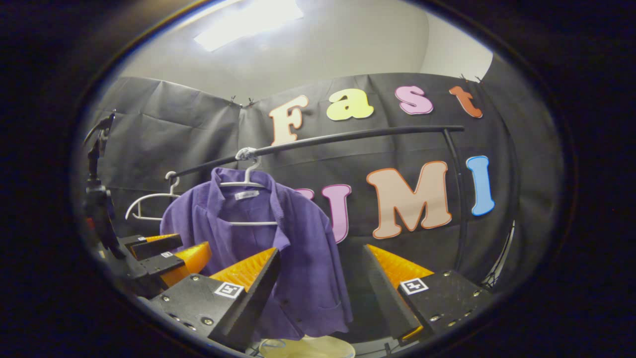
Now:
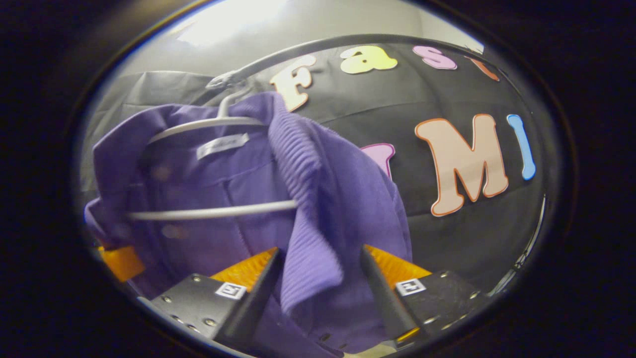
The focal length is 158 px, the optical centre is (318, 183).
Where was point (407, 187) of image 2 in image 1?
[356, 216]
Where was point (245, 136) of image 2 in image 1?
[257, 192]
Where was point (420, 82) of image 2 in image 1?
[386, 132]
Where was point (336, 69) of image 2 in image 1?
[322, 114]
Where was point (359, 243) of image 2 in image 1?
[302, 244]
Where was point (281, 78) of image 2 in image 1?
[278, 114]
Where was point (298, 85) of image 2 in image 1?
[291, 125]
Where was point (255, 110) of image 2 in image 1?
[262, 182]
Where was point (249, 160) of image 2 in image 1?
[258, 203]
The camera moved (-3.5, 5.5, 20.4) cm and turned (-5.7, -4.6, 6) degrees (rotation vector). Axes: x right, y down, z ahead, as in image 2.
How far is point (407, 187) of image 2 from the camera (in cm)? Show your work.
Match in image 1: (356, 216)
Lens distortion: too large to triangulate
Depth by eye: about 38.3 cm
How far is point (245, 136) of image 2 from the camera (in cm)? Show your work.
Match in image 1: (257, 192)
Lens distortion: too large to triangulate
Depth by eye: about 13.5 cm
